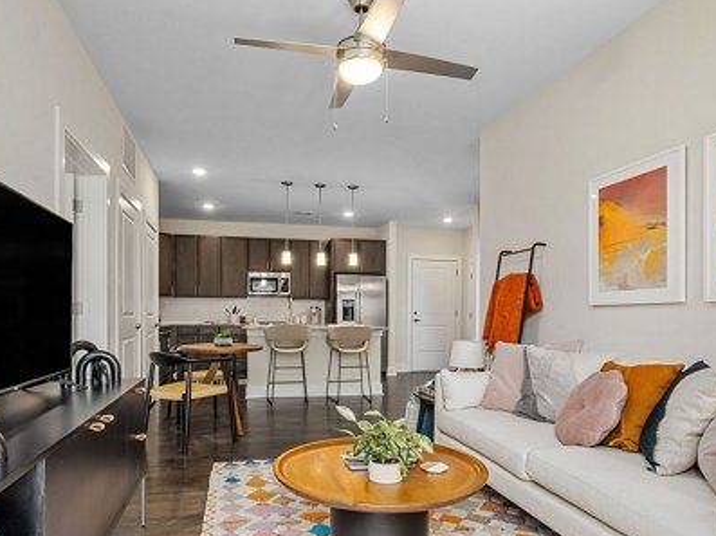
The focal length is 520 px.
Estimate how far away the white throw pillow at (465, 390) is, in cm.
335.0
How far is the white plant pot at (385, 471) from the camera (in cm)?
204.7
